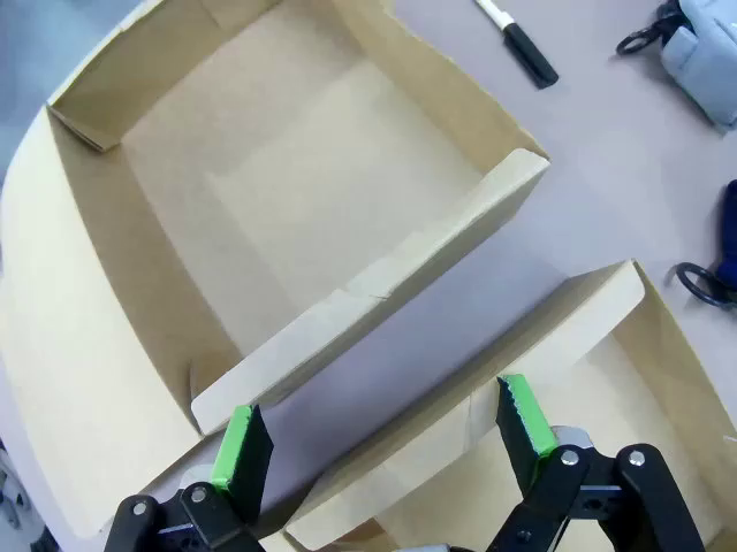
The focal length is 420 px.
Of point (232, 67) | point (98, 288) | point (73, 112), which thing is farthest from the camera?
point (232, 67)

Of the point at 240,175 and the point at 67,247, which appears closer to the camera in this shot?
the point at 67,247

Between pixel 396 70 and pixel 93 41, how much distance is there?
0.331 metres

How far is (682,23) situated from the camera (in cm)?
20.3

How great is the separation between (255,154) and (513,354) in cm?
20.1

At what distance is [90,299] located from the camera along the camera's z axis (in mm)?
176

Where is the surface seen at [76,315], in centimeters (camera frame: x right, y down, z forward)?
(-15.2, 1.7, 18.0)

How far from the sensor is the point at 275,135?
25.8 cm

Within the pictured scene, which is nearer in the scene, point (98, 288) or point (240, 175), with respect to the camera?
point (98, 288)

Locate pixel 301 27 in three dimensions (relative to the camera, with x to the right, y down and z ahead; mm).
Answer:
(-49, -185, 262)

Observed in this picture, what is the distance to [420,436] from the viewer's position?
0.140 m

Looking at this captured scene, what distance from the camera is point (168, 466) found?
0.162 m

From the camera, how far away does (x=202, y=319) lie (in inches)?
9.28

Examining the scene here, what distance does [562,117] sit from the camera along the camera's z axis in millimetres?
235

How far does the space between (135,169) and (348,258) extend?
0.179 m

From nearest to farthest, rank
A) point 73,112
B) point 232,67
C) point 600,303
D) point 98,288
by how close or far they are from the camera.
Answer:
point 600,303, point 98,288, point 73,112, point 232,67

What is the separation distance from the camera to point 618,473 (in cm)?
8.1

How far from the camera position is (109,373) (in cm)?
17.4

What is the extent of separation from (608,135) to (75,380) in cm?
35.3

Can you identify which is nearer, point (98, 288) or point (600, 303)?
point (600, 303)

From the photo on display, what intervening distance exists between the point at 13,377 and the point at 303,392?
0.211 m

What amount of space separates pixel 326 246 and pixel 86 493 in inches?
8.43

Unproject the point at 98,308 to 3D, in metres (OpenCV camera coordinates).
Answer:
(-0.131, 0.013, 0.174)
